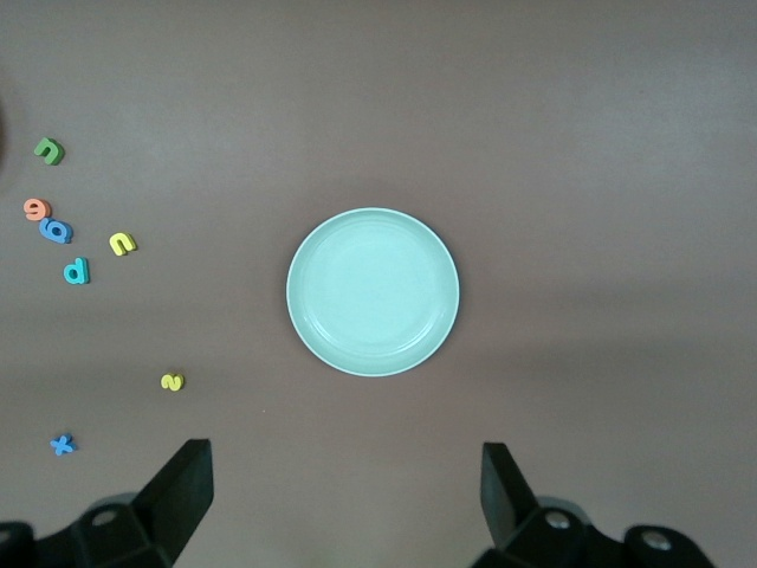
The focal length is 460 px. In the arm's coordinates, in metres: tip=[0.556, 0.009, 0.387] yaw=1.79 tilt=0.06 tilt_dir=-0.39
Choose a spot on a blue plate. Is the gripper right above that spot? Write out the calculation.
Blue plate: at (371, 283)
Spot straight below the gripper: (380, 283)
Error right in the image ~ -0.009 m
Error up in the image ~ 0.000 m
Image right, in the arm's axes = (cos(yaw), sin(yaw)) = (cos(1.79), sin(1.79)) = (-0.217, 0.976)
Image up, in the arm's axes = (-sin(yaw), cos(yaw)) = (-0.976, -0.217)
Move = error right * image right + error up * image up = -0.009 * (-0.217, 0.976) + 0.000 * (-0.976, -0.217) = (0.002, -0.009) m
Goal = tip + move = (0.556, 0.009) + (0.002, -0.009) = (0.558, 0.000) m
Distance to move = sqrt(0.002**2 + (-0.009)**2) = 0.009 m
Lined up (within 0.02 m)? 0.009 < 0.02, so yes
